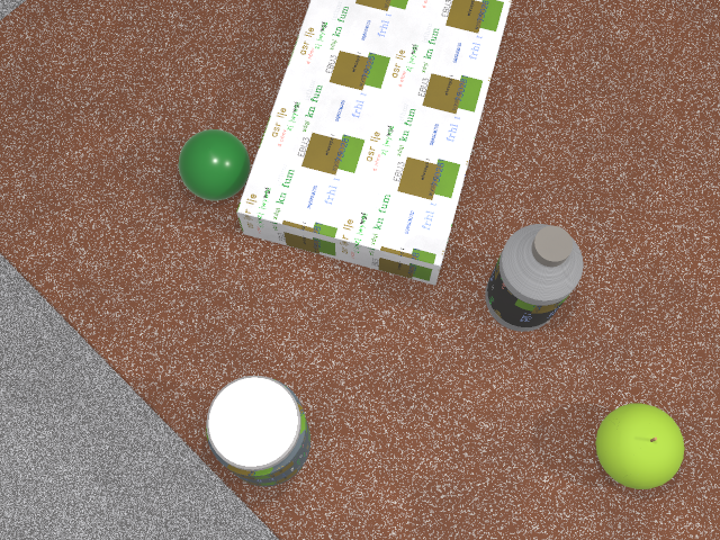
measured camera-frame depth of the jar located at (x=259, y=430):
26.7 inches
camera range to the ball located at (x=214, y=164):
31.8 inches
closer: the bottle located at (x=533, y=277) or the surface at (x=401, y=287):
The bottle located at (x=533, y=277)
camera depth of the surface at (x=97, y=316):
32.5 inches
